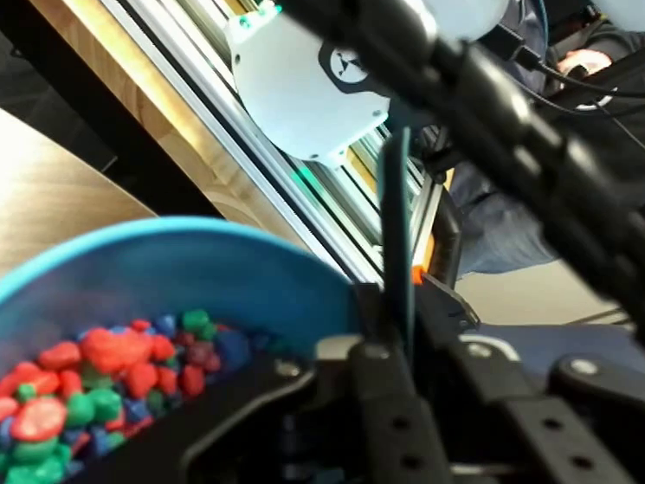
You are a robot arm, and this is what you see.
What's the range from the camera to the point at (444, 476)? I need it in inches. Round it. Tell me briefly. The camera is separated from the point at (444, 476) by 3 in.
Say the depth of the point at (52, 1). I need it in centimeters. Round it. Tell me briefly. The depth of the point at (52, 1) is 52 cm.
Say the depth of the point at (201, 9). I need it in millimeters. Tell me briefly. The range from the camera to the point at (201, 9) is 602 mm.
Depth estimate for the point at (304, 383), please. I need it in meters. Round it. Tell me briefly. The depth of the point at (304, 383) is 0.12 m.
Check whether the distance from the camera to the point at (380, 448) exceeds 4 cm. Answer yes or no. Yes.
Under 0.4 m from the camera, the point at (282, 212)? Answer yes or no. No.
